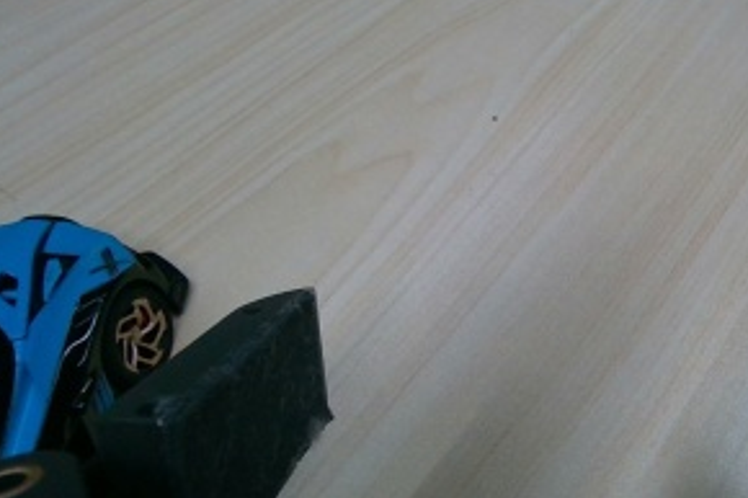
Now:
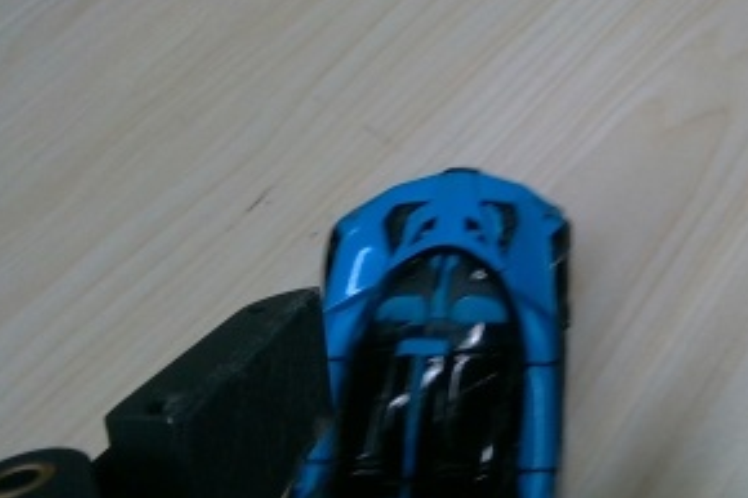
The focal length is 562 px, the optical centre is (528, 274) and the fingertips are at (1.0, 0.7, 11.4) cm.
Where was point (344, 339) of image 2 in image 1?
out of view
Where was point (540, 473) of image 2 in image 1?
out of view
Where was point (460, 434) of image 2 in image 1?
out of view
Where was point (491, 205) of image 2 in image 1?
[56, 258]
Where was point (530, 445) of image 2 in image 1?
out of view
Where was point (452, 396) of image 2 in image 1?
out of view
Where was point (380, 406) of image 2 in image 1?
out of view
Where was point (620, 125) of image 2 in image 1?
[289, 169]
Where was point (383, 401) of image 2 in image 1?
out of view
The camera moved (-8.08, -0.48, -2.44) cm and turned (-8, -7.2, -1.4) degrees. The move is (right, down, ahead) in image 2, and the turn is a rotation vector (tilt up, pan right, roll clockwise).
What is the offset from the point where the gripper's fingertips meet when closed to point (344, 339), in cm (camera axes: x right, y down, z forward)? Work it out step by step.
Same point in image 1: out of view, so can't triangulate
Estimated depth ≈ 14.3 cm
Right of the camera = (x - centre x) · depth / focal length = (344 - 528) · 14.3 / 562 = -4.7 cm
Down from the camera = (y - centre y) · depth / focal length = (339 - 274) · 14.3 / 562 = 1.7 cm
From the fingertips = (right, down, depth) - fingertips = (-4.7, 1.7, 14.3) - (1.0, 0.7, 11.4) = (-5.7, 1.0, 2.9) cm
Between the fingers? no
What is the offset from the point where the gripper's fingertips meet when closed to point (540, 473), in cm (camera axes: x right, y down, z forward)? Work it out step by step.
Same point in image 1: out of view, so can't triangulate
Estimated depth ≈ 12.5 cm
Right of the camera = (x - centre x) · depth / focal length = (540 - 528) · 12.5 / 562 = 0.3 cm
Down from the camera = (y - centre y) · depth / focal length = (473 - 274) · 12.5 / 562 = 4.4 cm
From the fingertips = (right, down, depth) - fingertips = (0.3, 4.4, 12.5) - (1.0, 0.7, 11.4) = (-0.7, 3.7, 1.1) cm
Between the fingers? no
